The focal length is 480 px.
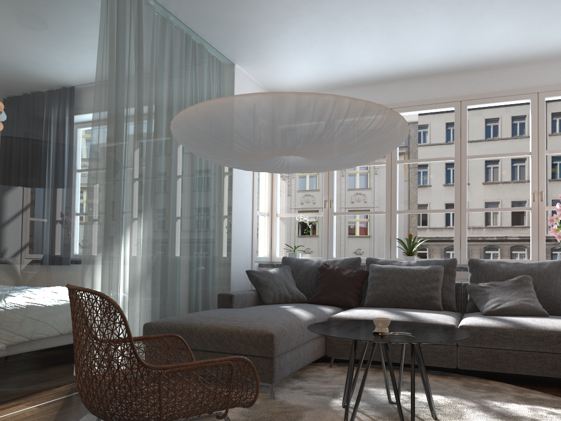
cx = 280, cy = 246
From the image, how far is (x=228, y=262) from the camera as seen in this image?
4717 mm

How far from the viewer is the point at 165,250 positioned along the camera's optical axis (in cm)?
378

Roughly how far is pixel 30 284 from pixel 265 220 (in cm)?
2059

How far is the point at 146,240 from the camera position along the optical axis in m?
3.57

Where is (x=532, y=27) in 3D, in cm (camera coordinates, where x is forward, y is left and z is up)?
(400, -208, 181)

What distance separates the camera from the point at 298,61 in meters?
4.74

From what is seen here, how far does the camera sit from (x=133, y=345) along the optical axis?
5.50ft

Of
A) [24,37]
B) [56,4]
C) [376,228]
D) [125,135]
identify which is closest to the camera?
[24,37]

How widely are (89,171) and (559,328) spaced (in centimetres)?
321

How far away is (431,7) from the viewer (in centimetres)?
372

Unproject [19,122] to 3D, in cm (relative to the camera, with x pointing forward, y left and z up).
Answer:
(260, 140, 67)

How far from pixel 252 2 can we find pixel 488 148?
189ft

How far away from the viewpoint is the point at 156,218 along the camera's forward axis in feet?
12.1

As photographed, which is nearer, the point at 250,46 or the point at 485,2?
the point at 485,2

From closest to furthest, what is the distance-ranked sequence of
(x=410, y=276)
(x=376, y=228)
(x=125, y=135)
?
(x=125, y=135) → (x=410, y=276) → (x=376, y=228)

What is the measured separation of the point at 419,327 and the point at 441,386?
0.79 meters

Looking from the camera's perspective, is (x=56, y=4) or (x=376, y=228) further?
(x=376, y=228)

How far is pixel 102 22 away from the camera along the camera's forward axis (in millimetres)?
3158

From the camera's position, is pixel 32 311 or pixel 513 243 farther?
pixel 513 243

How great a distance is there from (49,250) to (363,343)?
2.25 metres

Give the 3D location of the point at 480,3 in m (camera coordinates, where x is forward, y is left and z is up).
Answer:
(3.65, -1.51, 1.83)

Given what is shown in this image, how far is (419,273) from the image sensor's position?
4.22m

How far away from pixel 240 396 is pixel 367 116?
4.95ft
